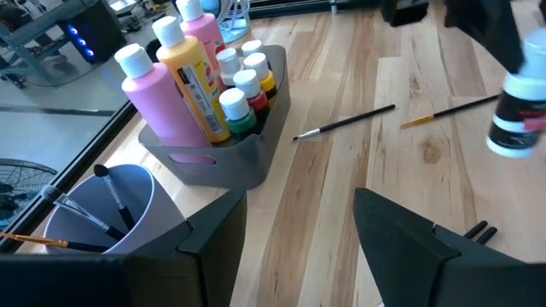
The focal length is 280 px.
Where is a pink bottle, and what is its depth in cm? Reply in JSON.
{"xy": [148, 85], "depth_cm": 26.2}
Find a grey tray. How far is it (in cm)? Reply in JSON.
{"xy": [240, 170], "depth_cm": 29.8}
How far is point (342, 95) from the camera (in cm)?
40.4
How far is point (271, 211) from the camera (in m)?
0.30
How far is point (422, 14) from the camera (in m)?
0.26
